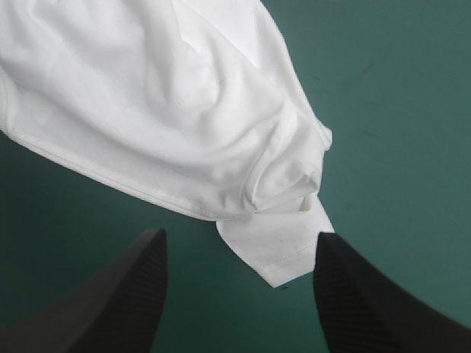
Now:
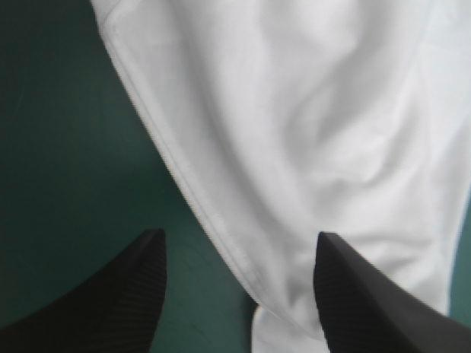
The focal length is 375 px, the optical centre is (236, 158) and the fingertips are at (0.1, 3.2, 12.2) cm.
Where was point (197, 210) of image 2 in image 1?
[140, 195]
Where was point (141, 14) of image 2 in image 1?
[24, 110]
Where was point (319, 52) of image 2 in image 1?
[128, 50]
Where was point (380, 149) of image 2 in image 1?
[210, 75]
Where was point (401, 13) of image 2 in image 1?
out of view
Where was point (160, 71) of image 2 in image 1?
[57, 133]
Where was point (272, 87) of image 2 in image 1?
[120, 91]
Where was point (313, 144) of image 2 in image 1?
[167, 105]
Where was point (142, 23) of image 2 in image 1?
[27, 115]
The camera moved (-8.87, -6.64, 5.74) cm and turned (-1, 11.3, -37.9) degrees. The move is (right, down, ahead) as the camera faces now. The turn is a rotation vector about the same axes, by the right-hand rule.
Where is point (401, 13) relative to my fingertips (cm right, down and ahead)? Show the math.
Match in image 1: out of view, so can't triangulate
Depth by eye ≈ 18.7 cm
Right of the camera = (x - centre x) · depth / focal length = (401 - 236) · 18.7 / 375 = 8.2 cm
Down from the camera = (y - centre y) · depth / focal length = (13 - 158) · 18.7 / 375 = -7.2 cm
Offset = (right, down, depth) - fingertips = (8.2, -7.2, 18.7) - (0.1, 3.2, 12.2) = (8.1, -10.4, 6.5) cm
Between the fingers? no
